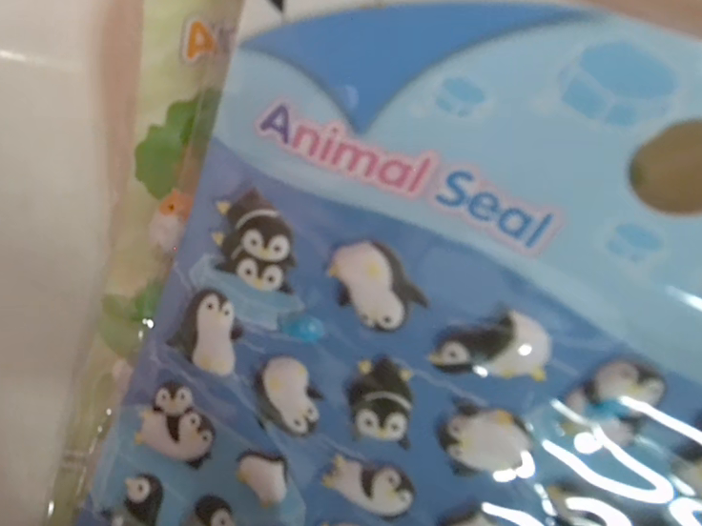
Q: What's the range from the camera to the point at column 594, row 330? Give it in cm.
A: 11.4
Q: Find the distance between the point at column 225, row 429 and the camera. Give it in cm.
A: 9.8
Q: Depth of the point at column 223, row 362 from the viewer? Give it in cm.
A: 9.8
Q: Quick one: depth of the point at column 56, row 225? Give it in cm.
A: 8.8
